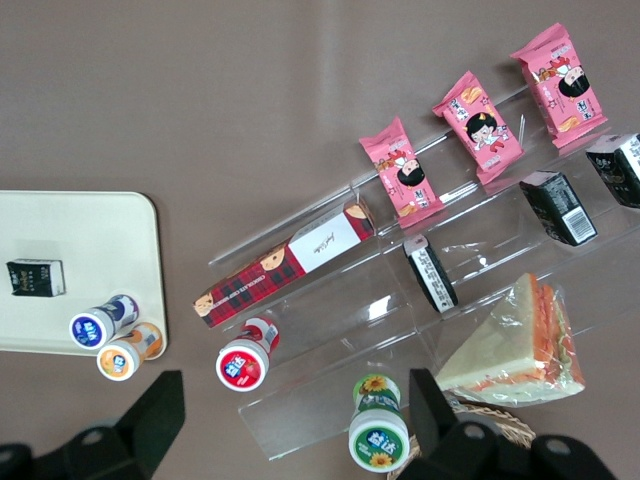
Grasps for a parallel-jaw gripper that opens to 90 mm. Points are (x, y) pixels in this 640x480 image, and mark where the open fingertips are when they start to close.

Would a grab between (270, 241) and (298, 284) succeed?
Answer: Yes

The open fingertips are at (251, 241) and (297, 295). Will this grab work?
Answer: Yes

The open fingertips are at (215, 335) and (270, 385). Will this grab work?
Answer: Yes

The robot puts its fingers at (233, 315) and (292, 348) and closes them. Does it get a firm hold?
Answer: No

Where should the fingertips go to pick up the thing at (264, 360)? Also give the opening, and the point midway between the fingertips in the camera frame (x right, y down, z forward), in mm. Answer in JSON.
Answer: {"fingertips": [[219, 338], [276, 372]], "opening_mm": 76, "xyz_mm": [-88, 133, 443]}

